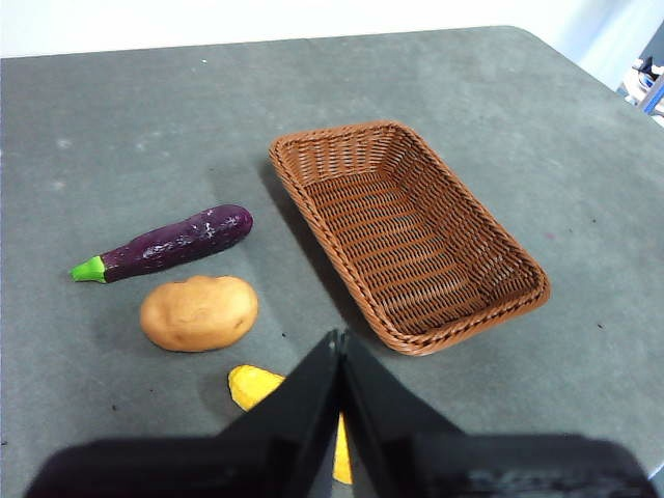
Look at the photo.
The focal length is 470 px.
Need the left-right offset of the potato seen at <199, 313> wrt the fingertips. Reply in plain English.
Just about 0.110 m to the left.
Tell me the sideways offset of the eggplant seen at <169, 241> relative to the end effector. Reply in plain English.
Around 0.158 m to the left.
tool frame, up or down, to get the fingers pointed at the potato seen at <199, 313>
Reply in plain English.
Go down.
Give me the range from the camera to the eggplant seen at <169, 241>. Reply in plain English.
Close to 0.440 m.
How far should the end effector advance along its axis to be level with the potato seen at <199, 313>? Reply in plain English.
That'd be 0.215 m.
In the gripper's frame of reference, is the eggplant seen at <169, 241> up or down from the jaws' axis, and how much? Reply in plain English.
It's 0.075 m down in the gripper's frame.
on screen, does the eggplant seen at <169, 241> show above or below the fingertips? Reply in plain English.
The eggplant seen at <169, 241> appears above the fingertips in the picture.
